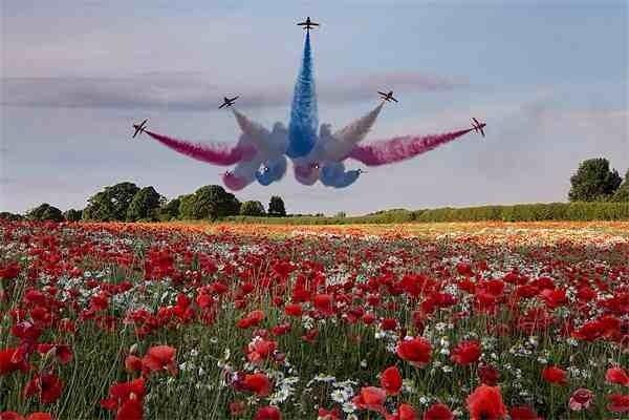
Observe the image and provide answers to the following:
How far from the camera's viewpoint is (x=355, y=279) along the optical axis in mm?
7602

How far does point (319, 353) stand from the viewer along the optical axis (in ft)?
17.8

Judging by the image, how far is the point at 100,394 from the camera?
4355 millimetres

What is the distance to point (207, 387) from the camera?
405cm

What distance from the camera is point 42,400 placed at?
315cm

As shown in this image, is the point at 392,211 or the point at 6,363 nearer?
the point at 6,363

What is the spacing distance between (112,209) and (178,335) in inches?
1407

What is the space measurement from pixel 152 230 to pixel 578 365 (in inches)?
555

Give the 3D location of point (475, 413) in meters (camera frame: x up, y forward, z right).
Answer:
(-0.66, 2.41, 0.52)

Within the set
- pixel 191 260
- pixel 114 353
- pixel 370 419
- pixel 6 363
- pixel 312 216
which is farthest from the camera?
pixel 312 216

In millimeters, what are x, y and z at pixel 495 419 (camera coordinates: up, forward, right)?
(-681, 2414, 589)

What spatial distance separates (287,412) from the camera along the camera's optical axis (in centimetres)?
420

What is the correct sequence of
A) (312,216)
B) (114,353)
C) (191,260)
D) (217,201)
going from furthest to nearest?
(312,216) → (217,201) → (191,260) → (114,353)

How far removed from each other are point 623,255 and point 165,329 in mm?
12672

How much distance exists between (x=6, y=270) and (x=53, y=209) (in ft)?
115

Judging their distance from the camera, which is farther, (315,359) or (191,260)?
(191,260)

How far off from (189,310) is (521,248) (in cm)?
1320

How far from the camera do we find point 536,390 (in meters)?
4.85

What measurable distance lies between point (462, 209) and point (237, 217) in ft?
47.9

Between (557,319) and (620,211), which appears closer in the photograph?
(557,319)

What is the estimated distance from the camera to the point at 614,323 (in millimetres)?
4312

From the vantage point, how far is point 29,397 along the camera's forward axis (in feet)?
10.9

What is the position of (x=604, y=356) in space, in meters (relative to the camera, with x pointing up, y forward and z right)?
(-1.01, 5.13, 2.00)
